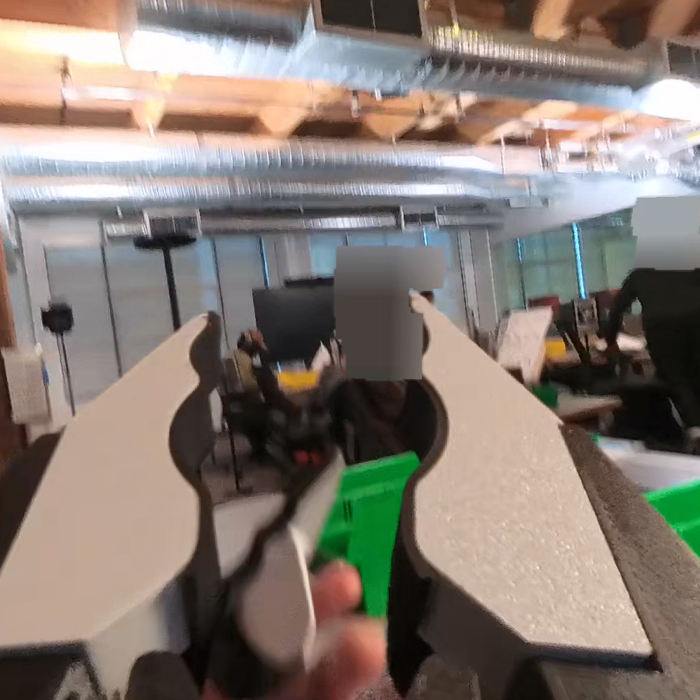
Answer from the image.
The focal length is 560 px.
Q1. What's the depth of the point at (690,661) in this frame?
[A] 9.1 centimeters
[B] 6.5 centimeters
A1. B

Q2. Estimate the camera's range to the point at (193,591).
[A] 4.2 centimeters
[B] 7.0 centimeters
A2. B

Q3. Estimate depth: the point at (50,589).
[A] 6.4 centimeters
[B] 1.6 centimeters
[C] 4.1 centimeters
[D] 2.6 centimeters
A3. A

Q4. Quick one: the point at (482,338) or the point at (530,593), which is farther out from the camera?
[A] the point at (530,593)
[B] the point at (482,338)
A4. B

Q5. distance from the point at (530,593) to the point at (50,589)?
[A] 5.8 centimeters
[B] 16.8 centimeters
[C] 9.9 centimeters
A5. A

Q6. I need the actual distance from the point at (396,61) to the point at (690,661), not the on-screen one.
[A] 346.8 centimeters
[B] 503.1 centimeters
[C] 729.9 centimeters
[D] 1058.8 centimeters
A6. A

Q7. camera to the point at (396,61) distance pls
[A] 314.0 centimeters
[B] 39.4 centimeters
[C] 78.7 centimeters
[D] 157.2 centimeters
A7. A

